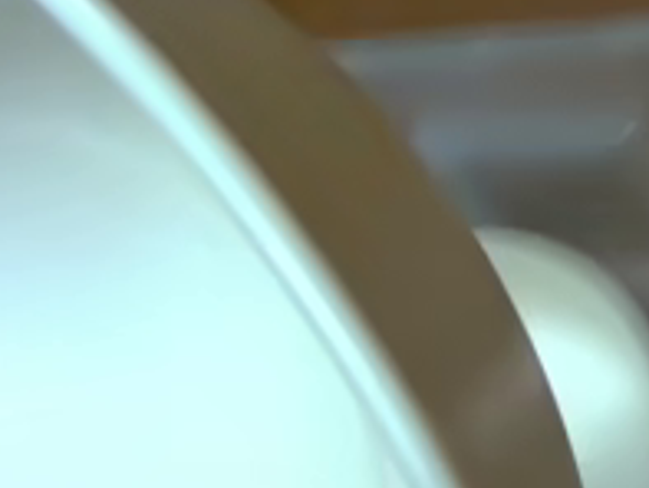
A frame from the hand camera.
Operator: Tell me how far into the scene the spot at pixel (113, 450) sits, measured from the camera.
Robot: 14.4cm
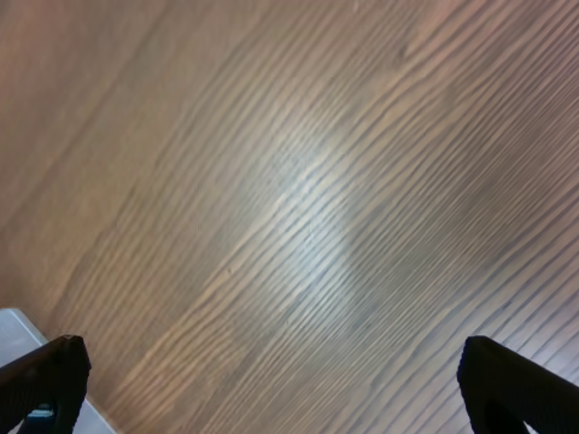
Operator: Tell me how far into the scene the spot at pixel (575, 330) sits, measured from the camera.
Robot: 30.4cm
